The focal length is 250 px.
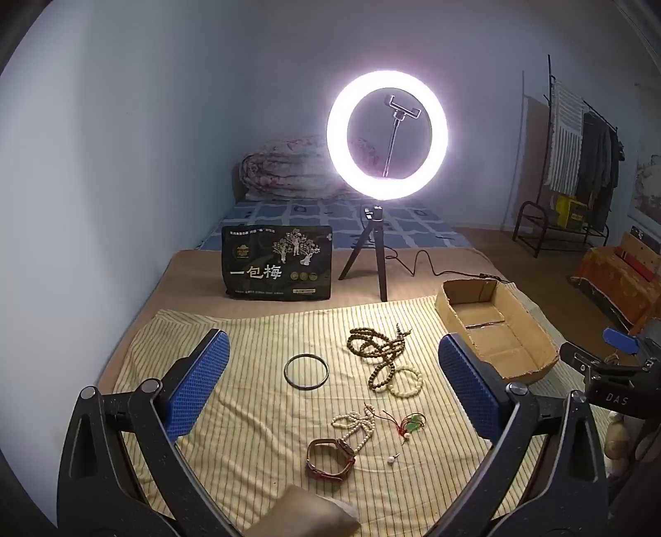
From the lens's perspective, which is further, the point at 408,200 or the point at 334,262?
the point at 408,200

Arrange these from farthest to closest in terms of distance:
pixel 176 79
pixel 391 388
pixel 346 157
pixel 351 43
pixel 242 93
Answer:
pixel 351 43, pixel 242 93, pixel 176 79, pixel 346 157, pixel 391 388

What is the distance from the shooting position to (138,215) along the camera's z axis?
1.518 ft

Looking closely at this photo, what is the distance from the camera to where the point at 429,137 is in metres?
0.45

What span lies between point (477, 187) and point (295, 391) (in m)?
2.09

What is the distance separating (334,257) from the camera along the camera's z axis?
0.72 m

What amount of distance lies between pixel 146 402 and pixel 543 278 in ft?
6.20

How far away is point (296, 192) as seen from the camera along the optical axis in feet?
4.11

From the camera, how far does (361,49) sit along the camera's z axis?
1250 millimetres

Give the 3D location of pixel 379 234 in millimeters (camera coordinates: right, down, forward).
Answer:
(101, -56, 532)

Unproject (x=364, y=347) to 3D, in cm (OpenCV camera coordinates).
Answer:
(5.8, 15.1, 42.4)

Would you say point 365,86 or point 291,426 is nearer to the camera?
point 291,426

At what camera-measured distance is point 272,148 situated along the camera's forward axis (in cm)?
114.2

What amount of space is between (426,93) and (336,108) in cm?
19.3

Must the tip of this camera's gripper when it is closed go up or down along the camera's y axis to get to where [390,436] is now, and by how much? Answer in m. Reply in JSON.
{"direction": "down", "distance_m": 0.199}

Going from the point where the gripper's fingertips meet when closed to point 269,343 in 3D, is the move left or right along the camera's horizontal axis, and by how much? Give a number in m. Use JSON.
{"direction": "left", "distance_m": 0.109}

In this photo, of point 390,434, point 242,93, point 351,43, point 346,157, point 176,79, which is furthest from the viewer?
point 351,43

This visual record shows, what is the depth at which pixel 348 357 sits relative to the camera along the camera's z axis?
40.3cm

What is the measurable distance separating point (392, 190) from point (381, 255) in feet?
0.46

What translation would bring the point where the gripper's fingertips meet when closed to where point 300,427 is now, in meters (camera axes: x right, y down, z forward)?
(-0.040, 0.188, 0.155)

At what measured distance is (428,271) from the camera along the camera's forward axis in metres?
0.67

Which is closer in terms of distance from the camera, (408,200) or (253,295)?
(253,295)

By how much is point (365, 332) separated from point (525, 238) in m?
2.20

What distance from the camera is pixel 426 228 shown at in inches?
39.43

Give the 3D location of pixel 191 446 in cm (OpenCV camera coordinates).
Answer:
(-18.7, 24.7, 23.3)

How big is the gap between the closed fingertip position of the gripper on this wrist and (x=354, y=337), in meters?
0.33

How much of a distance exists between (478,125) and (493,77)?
492 mm
